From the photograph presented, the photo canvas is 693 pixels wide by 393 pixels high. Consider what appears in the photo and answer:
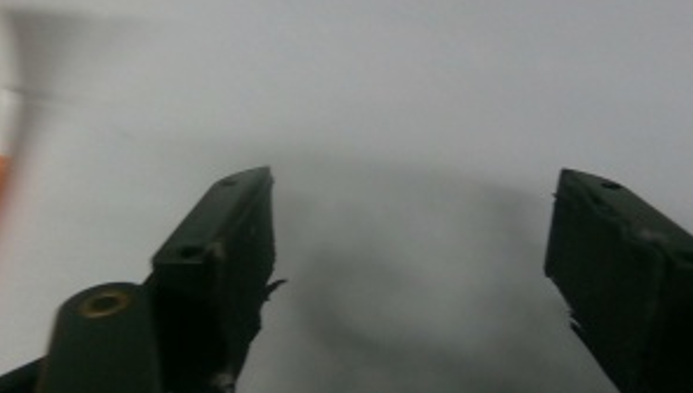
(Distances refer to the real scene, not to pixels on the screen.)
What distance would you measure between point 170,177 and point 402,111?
6.5 centimetres

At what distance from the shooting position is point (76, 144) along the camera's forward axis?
14.3 centimetres

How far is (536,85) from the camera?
0.144 m

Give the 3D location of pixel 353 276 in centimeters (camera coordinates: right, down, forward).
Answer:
(0.2, 1.9, 12.1)

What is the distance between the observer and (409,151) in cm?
13.6

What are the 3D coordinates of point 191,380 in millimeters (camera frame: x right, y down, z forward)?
(-22, 26, 75)

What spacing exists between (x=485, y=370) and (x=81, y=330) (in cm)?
8.0

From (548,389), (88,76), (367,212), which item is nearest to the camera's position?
(548,389)

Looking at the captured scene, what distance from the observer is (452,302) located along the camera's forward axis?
0.117 m

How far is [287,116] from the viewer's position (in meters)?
0.144

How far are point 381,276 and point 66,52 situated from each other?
0.122m

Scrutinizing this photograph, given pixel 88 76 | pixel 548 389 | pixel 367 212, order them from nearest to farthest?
pixel 548 389
pixel 367 212
pixel 88 76

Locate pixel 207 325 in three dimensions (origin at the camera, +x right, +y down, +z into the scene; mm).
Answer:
(-19, 18, 72)

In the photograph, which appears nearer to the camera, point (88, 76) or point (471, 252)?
point (471, 252)

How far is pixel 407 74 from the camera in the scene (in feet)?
0.487

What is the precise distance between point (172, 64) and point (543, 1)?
0.387ft

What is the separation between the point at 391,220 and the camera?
0.127 m

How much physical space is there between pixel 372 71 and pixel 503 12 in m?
0.048

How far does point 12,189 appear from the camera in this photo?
0.137 m

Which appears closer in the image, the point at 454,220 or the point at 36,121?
the point at 454,220

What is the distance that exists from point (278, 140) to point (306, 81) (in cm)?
2.2

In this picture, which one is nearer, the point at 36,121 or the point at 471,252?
the point at 471,252

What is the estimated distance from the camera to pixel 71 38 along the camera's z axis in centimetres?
16.3
